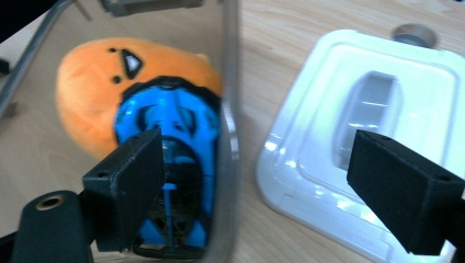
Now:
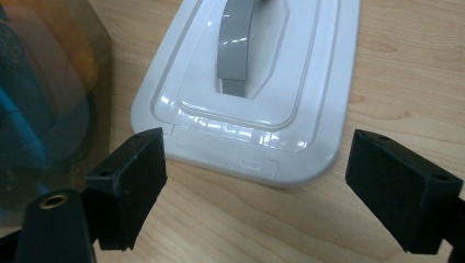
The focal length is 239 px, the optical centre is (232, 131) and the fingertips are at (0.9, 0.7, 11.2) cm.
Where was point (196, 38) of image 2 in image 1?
[315, 105]
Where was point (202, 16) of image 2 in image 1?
[319, 87]
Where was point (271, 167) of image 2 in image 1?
[384, 248]
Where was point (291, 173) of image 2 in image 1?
[405, 260]
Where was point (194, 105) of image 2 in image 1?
[312, 174]
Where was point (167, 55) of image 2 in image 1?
[288, 118]
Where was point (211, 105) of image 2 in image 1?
[328, 177]
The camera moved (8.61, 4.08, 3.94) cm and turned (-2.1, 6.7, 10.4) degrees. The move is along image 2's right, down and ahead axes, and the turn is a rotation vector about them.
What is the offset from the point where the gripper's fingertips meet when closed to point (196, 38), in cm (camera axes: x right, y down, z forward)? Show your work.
In image 1: (315, 105)
Lens distortion: small
Corrected for the turn = (315, 105) rotated by (2.1, -6.7, -10.4) degrees = (279, 85)
Disparity in x = 279 - 196 = 83 px
Pixels from centre = 279 - 232 = 47 px
Depth = (focal length * move right - pixels from centre * move ahead) / disparity = (239 * 8.61 - 47 * 3.94) / 83 = (2057.79 - 185.18) / 83 = 1872.61 / 83 = 22.6 cm
Right of the camera = (x - centre x) * depth / focal length = (196 - 232) * 22.6 / 239 = -3.4 cm
Down from the camera = (y - centre y) * depth / focal length = (38 - 131) * 22.6 / 239 = -8.8 cm
Offset = (right, down, depth) - fingertips = (-3.4, -8.8, 22.6) - (0.9, 0.7, 11.2) = (-4.3, -9.5, 11.4) cm
Between the fingers? no
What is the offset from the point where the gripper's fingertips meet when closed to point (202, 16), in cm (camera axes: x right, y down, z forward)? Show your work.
In image 1: (319, 87)
Lens distortion: small
Corrected for the turn = (319, 87) rotated by (2.1, -6.7, -10.4) degrees = (279, 67)
Disparity in x = 279 - 202 = 77 px
Pixels from centre = 279 - 232 = 47 px
Depth = (focal length * move right - pixels from centre * move ahead) / disparity = (239 * 8.61 - 47 * 3.94) / 77 = (2057.79 - 185.18) / 77 = 1872.61 / 77 = 24.3 cm
Right of the camera = (x - centre x) * depth / focal length = (202 - 232) * 24.3 / 239 = -3.1 cm
Down from the camera = (y - centre y) * depth / focal length = (16 - 131) * 24.3 / 239 = -11.7 cm
Offset = (right, down, depth) - fingertips = (-3.1, -11.7, 24.3) - (0.9, 0.7, 11.2) = (-4.0, -12.4, 13.1) cm
Between the fingers? no
